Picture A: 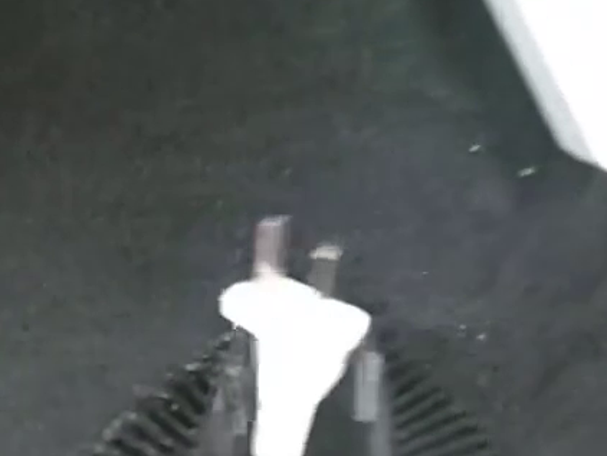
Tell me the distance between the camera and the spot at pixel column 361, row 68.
Roughly 11.0 cm

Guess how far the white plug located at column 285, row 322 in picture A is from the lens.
Roughly 11.6 cm

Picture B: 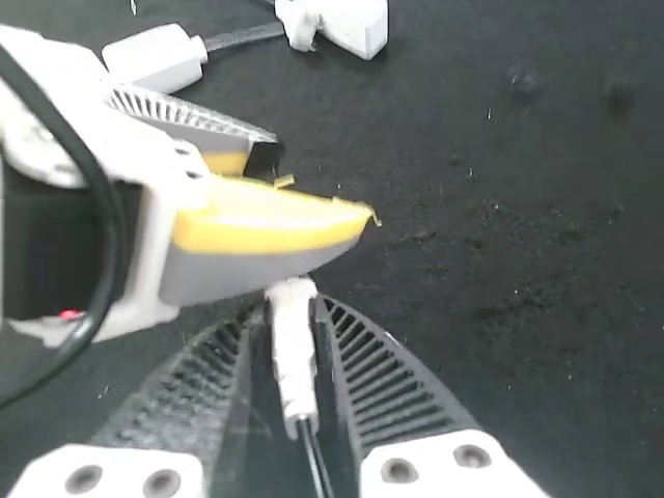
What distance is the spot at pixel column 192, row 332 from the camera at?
Roughly 20.6 cm

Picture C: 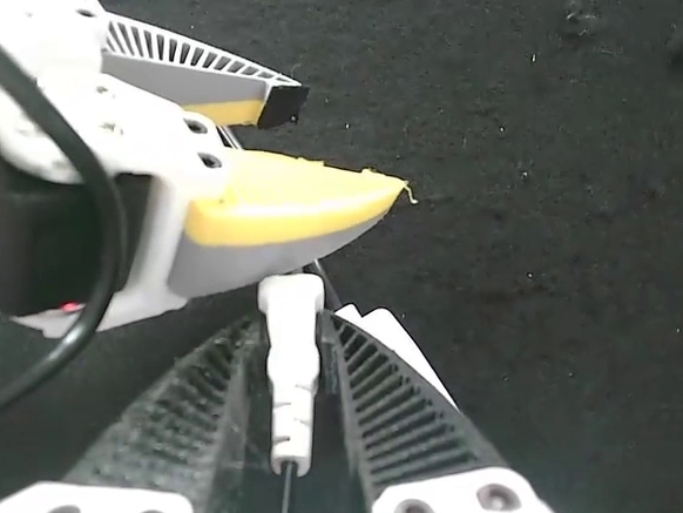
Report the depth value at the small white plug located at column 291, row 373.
Roughly 11.5 cm

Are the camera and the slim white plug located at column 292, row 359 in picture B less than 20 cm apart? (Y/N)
Y

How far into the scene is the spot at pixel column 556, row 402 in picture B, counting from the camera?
Roughly 18.1 cm

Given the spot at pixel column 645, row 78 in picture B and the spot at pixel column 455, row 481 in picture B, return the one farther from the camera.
The spot at pixel column 645, row 78 in picture B

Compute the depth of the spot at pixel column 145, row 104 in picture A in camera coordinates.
Roughly 11.0 cm

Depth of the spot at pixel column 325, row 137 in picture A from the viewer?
Roughly 11.4 cm

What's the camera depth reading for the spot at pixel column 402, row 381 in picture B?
Roughly 9.4 cm

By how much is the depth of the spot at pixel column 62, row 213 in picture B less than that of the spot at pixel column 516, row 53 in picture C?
16.3 cm

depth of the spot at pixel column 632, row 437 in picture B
Roughly 17.3 cm

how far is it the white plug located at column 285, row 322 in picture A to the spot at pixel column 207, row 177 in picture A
Roughly 2.9 cm

